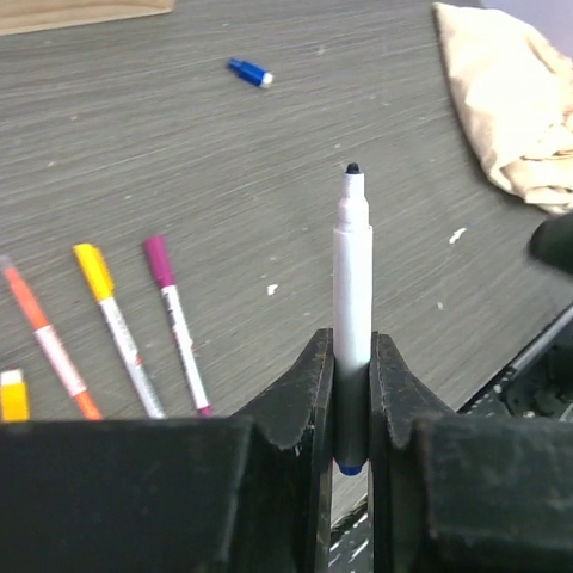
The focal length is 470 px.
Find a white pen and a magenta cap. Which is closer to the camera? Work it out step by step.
White pen: pixel (352, 233), depth ≈ 10.1 cm
Magenta cap: pixel (161, 271), depth ≈ 34.3 cm
Compare the depths: 10.1 < 34.3
Answer: white pen
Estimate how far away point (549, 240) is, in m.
0.13
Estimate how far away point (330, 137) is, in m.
0.47
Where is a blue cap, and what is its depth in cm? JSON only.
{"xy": [356, 468], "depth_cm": 11.8}
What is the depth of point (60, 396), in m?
0.30
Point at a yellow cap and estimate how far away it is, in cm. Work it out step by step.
Pixel: (87, 253)
Endpoints: (83, 244), (108, 298)
Span in pixels = √((108 − 83)² + (298 − 244)²) = 60 px
Physical span ≈ 4.1 cm
Distance from the camera = focal length × physical span ÷ span in pixels = 470 × 4.1 ÷ 60 = 32.1 cm
